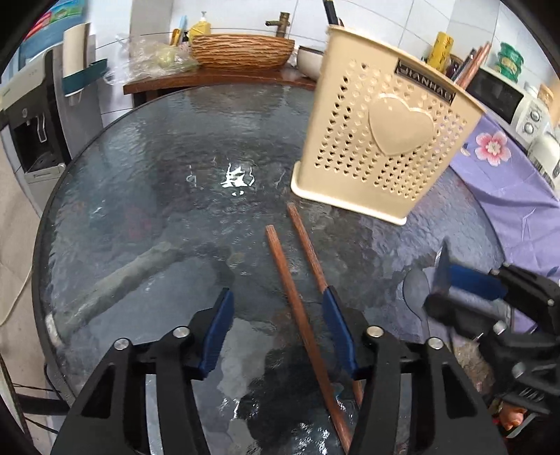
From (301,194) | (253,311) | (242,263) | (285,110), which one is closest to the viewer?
(253,311)

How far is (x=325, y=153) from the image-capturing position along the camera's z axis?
165 millimetres

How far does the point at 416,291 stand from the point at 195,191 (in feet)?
0.745

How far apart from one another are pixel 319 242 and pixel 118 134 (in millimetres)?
338

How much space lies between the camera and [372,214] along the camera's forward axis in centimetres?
20.4

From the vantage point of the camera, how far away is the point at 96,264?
0.412ft

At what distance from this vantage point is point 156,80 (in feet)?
1.546

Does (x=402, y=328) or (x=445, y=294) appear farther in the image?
(x=402, y=328)

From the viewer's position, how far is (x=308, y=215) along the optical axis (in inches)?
7.66

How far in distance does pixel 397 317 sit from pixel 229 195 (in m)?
0.182

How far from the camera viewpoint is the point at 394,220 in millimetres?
206

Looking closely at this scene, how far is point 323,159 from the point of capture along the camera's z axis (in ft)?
0.558

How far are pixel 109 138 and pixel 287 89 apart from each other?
453 mm

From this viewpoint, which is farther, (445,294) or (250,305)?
(250,305)

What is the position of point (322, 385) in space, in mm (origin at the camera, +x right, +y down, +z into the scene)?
(27, 94, 109)

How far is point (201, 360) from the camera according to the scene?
0.212 feet

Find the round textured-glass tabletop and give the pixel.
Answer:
(158,196)

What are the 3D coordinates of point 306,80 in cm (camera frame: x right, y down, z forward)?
(9.4, -53.2, 59.5)

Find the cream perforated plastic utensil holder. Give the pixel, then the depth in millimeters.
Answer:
(382,147), 147 millimeters
